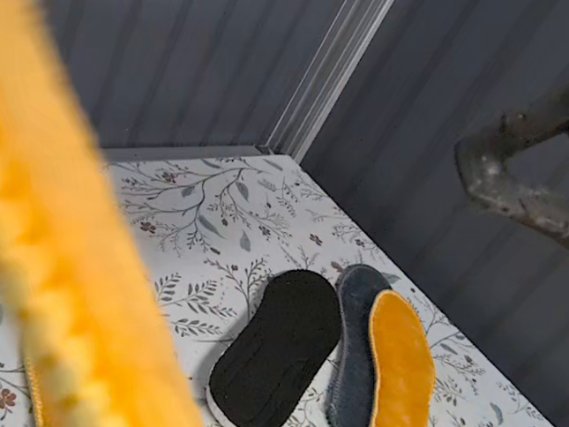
The estimated depth of the surface at (322, 137) from the camera is 81.8 centimetres.
Measured from the camera, the surface at (459, 337) is 66.9 centimetres away.
Comparing how far the surface at (201, 303) and the surface at (372, 296) are from the camera, the farther is the surface at (372, 296).
From the lens, the surface at (540, 48) is about 66.4 centimetres away.
Measured point to point, the surface at (526, 329) and the surface at (372, 296) are 19.3 centimetres apart.
The surface at (526, 329) has a depth from the camera of 68.1 centimetres.
